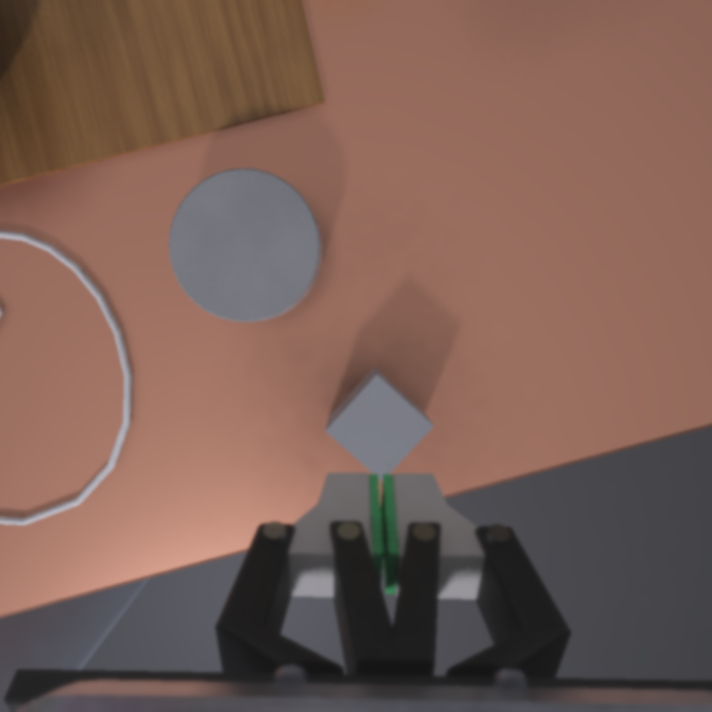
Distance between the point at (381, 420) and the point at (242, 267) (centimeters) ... 7.6 cm
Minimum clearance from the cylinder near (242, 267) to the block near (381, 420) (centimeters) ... 4.0 cm
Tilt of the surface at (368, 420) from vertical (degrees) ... 90 deg
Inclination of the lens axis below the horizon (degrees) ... 85 deg
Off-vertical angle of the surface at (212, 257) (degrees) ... 90 deg
